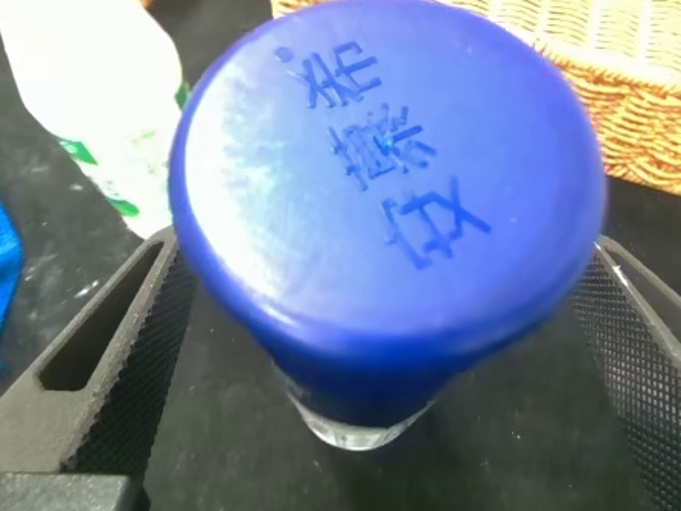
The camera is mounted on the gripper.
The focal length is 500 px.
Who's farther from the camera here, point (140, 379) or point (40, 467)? point (140, 379)
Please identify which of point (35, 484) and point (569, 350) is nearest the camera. point (35, 484)
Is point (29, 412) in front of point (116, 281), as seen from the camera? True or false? true
